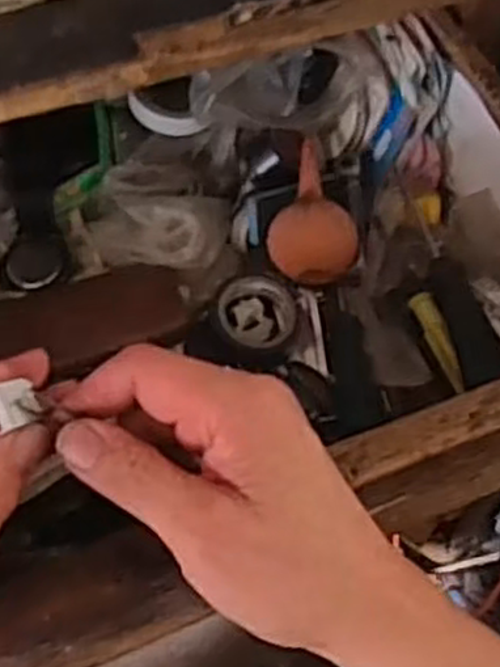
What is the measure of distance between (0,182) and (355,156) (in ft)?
0.732

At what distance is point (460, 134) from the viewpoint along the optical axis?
0.548m

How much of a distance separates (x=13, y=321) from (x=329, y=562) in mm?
260

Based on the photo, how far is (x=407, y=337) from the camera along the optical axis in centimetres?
53.1

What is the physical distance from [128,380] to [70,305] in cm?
18.7

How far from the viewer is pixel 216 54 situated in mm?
480

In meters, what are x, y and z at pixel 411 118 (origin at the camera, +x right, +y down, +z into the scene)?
(0.098, -0.129, 0.544)

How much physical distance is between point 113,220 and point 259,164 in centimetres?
10.1

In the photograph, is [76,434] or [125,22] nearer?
[76,434]

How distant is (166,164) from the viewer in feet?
1.874

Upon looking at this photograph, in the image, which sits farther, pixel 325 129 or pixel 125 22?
pixel 325 129

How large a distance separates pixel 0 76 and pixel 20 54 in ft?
0.048

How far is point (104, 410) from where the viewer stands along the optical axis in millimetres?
337

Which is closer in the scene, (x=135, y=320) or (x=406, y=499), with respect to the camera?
(x=406, y=499)

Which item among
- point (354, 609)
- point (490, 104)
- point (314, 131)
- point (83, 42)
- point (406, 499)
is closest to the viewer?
point (354, 609)

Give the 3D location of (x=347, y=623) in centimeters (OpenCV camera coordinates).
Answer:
(3.2, 9.4, 31.7)

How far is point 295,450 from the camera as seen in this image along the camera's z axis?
1.053ft

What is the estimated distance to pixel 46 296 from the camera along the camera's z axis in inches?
19.99

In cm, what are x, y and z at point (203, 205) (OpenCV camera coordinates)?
(-2.8, -7.8, 55.2)

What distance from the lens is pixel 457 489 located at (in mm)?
464

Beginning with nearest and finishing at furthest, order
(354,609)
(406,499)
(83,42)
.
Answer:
(354,609), (83,42), (406,499)

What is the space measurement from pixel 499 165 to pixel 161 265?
7.94 inches

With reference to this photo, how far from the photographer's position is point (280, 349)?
529 mm
